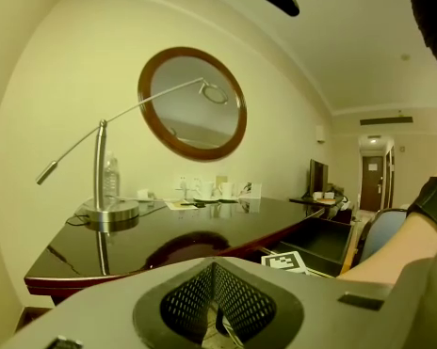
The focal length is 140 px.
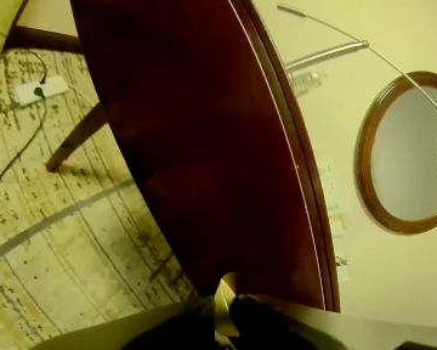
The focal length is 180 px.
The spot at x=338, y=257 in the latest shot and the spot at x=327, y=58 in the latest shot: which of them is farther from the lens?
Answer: The spot at x=338, y=257 in the latest shot
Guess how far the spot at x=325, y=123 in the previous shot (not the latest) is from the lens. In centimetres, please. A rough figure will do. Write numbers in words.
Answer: Two hundred sixty-two centimetres
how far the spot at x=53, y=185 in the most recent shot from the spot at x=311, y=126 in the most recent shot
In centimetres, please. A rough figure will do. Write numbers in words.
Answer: One hundred three centimetres
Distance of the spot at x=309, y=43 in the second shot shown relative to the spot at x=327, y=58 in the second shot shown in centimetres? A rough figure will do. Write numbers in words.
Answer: Thirty-five centimetres
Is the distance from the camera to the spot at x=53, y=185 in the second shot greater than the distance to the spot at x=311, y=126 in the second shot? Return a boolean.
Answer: False
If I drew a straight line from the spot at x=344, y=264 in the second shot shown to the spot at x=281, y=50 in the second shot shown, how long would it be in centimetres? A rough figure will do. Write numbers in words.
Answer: One hundred four centimetres
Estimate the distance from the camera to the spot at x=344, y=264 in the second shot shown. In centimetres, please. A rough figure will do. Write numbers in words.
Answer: Seventy-four centimetres
